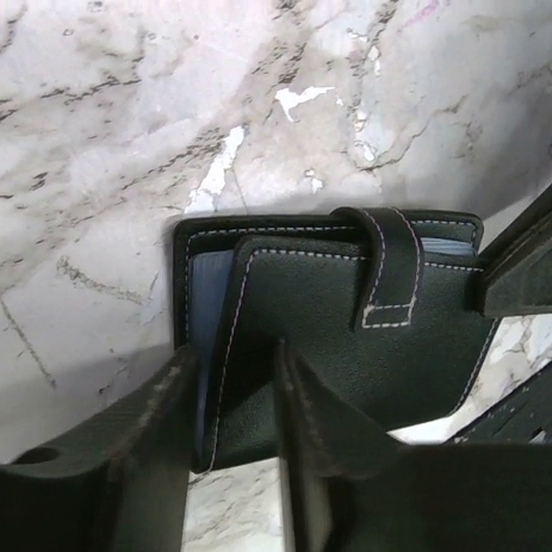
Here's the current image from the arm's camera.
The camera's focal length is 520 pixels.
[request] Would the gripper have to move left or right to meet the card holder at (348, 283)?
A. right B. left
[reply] A
